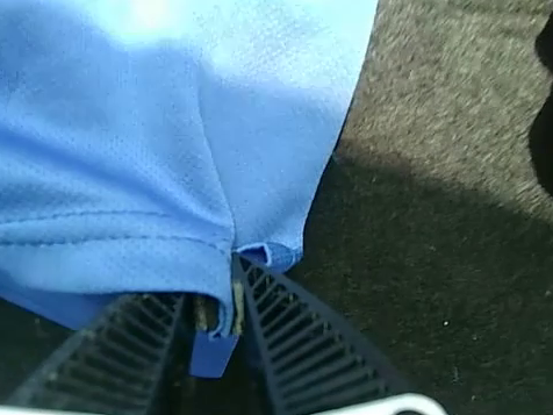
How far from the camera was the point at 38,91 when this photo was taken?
13.1 centimetres

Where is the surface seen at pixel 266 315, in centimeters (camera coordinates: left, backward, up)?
(0.2, -11.0, -2.2)

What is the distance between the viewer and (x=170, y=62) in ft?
0.439

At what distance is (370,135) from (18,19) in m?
0.110

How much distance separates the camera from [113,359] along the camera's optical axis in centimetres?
9.4

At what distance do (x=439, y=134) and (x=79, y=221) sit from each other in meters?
0.116

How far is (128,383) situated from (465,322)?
0.141 meters

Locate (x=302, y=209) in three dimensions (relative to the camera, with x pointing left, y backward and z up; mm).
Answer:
(-7, -151, -1)

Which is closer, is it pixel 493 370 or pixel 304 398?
pixel 304 398

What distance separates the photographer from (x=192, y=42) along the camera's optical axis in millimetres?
136

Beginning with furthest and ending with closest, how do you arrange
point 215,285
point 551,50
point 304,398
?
1. point 551,50
2. point 215,285
3. point 304,398

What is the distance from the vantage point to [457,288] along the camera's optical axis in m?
0.192

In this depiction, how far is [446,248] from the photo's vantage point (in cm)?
18.8

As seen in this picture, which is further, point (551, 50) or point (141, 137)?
point (551, 50)

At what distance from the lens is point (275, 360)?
97 millimetres

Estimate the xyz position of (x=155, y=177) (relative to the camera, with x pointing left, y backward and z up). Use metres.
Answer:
(0.030, -0.129, 0.007)

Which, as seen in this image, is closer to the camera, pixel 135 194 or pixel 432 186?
pixel 135 194

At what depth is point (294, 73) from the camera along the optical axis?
0.144 metres

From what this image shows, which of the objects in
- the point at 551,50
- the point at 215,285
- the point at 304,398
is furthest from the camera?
the point at 551,50

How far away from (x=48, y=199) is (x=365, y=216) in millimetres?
103

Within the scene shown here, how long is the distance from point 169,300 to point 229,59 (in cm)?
6.6

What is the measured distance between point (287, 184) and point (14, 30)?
83 mm

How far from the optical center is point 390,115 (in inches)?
6.83
